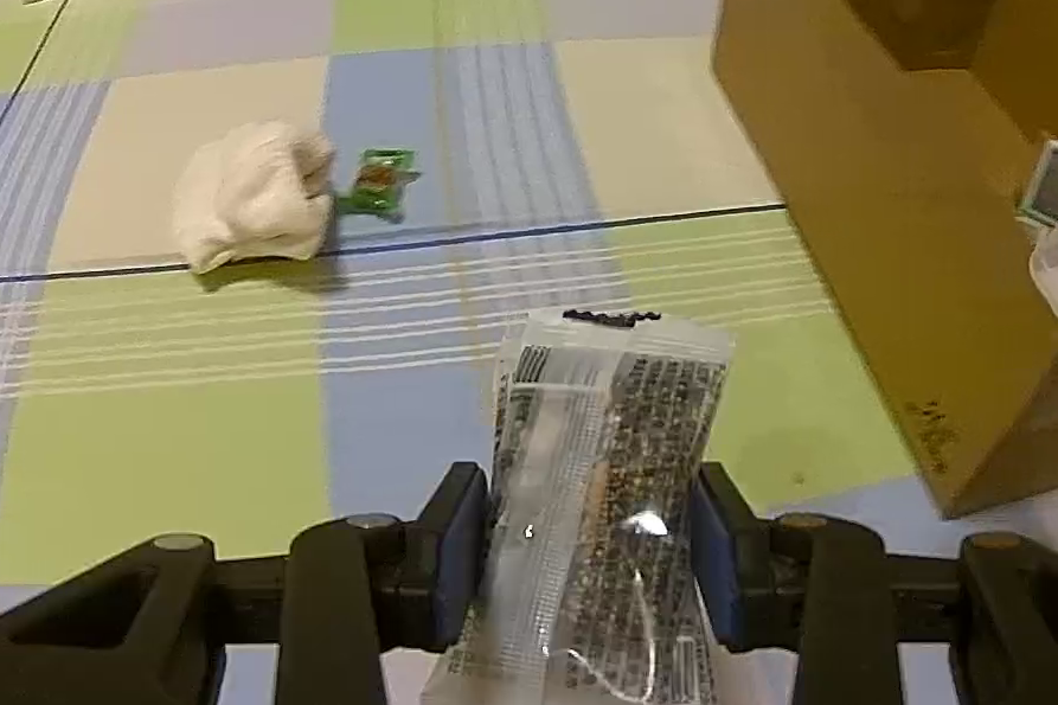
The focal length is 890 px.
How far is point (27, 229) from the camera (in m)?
0.415
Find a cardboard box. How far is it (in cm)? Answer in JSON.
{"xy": [865, 83], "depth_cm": 38.0}
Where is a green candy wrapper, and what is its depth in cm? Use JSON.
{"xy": [379, 178], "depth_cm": 45.5}
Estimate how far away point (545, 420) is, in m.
0.155
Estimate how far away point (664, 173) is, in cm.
49.8
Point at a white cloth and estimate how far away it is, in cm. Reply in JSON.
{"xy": [255, 207], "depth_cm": 38.4}
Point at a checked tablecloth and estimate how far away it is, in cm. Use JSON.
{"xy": [142, 465], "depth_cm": 33.3}
